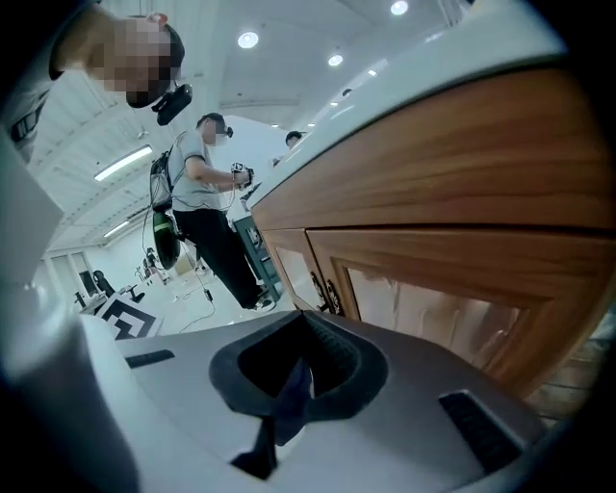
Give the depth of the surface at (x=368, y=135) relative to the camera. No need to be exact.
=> approximately 8 centimetres
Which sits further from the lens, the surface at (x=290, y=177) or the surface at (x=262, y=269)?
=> the surface at (x=262, y=269)
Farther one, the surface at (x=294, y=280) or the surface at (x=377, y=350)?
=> the surface at (x=294, y=280)
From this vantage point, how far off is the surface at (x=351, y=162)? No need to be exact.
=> approximately 10 centimetres
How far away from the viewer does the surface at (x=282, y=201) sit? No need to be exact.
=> approximately 22 centimetres
